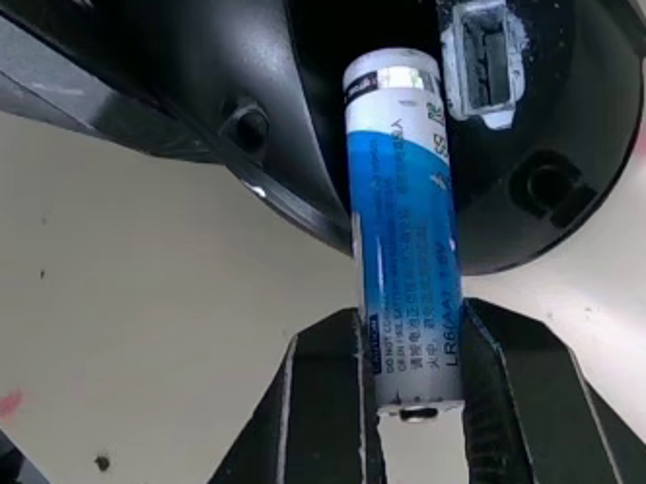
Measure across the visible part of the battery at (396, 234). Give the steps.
True size ~ 1.3 cm
Edges: (355, 238), (454, 229)
Size in pixels = sqrt((454 - 355)**2 + (238 - 229)**2) = 99 px
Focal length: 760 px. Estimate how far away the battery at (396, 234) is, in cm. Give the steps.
Distance = focal length * true size / size in pixels = 760 * 1.3 / 99 = 10.0 cm
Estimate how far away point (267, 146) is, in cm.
10.6
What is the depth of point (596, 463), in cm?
6.6
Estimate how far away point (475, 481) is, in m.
0.086
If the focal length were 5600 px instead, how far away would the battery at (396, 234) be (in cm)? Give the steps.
Distance = focal length * true size / size in pixels = 5600 * 1.3 / 99 = 73.5 cm
